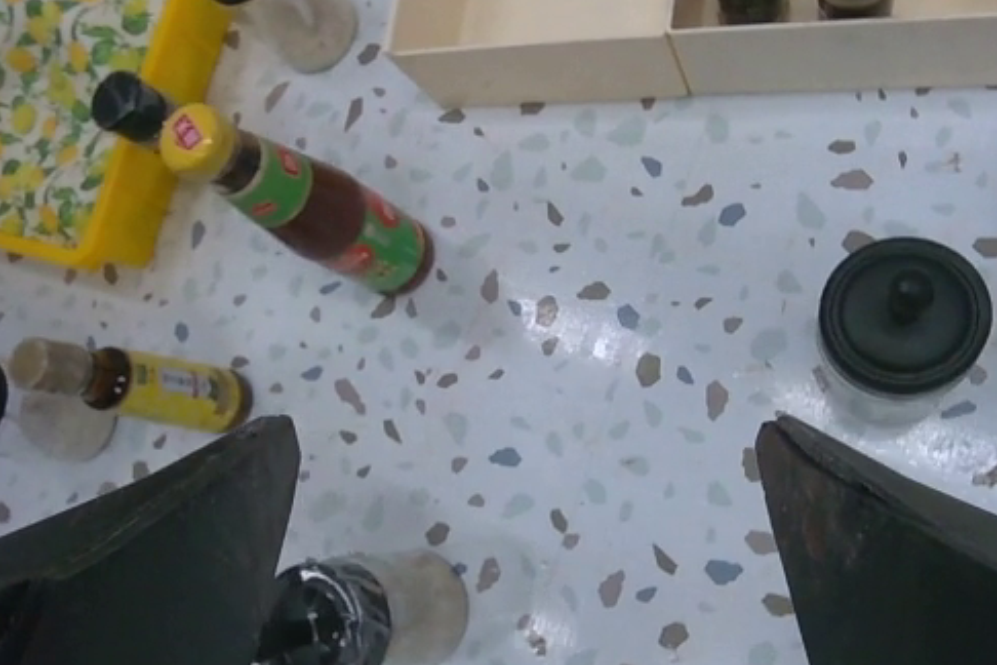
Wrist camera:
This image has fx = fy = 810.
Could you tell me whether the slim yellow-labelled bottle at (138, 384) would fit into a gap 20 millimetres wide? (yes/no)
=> No
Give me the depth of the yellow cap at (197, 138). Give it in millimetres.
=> 348 millimetres
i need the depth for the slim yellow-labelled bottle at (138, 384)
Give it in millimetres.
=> 454 millimetres
